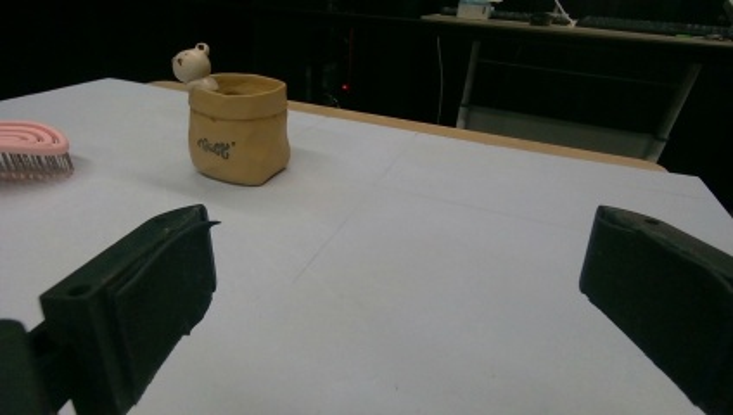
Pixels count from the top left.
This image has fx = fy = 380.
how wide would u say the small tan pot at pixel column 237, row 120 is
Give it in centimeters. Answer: about 7.8 cm
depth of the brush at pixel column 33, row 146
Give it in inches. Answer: about 11.4 in
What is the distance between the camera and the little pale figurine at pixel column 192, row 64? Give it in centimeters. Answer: about 28.2 cm
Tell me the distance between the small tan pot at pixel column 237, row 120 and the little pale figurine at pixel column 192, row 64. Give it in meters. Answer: about 0.053 m
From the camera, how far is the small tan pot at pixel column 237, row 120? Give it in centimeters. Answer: about 28.6 cm
